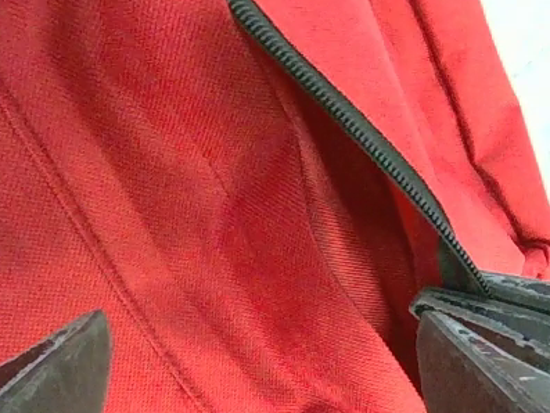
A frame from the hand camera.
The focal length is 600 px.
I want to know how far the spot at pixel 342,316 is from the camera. ~16.9 cm
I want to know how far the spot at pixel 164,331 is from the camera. ~17.0 cm
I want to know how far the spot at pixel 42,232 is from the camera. ~15.0 cm
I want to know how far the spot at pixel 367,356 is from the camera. ~17.0 cm
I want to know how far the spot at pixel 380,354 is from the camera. ~17.0 cm
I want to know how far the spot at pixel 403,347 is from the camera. ~17.6 cm
